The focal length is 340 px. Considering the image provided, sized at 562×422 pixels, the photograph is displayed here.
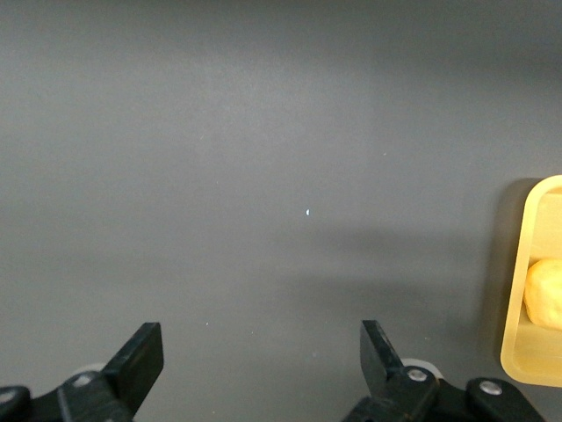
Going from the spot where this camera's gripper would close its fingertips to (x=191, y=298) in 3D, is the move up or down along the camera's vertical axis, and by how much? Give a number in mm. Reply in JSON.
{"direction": "down", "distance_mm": 59}

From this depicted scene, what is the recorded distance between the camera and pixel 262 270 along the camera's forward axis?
1.549 ft

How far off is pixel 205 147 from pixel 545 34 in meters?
0.426

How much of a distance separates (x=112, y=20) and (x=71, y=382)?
0.477 meters

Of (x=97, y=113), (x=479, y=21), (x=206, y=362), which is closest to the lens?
(x=479, y=21)

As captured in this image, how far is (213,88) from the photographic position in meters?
0.438

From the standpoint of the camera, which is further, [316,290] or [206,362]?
[206,362]

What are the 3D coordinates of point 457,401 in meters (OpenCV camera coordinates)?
(0.052, 0.056, 0.100)

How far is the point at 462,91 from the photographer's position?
408 mm

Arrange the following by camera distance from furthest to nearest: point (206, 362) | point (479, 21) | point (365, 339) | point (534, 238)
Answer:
point (206, 362), point (534, 238), point (479, 21), point (365, 339)

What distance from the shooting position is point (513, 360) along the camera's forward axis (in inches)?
17.21

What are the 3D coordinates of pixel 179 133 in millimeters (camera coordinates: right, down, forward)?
(-139, -108, 452)

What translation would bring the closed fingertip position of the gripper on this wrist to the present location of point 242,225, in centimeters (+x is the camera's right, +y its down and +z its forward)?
(-4.5, -4.8, 30.0)

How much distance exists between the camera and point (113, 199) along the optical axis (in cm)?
47.7

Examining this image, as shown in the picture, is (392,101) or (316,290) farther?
(316,290)

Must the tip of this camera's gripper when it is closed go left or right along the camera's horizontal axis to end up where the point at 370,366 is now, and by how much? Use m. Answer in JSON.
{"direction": "right", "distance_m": 0.045}

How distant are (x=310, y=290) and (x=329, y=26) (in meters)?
0.339

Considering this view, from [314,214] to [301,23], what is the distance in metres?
0.238

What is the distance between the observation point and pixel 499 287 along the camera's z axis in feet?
1.453

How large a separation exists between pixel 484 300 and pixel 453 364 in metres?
0.100

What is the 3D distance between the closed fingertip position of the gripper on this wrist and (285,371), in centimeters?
37.0

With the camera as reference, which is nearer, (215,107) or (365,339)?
(365,339)

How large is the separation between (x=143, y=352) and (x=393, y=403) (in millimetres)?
93

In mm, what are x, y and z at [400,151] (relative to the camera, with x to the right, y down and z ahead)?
(147, -79, 427)

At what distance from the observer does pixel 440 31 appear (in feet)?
1.312

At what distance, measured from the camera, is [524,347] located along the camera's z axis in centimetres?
44.7

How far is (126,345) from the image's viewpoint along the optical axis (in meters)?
0.129
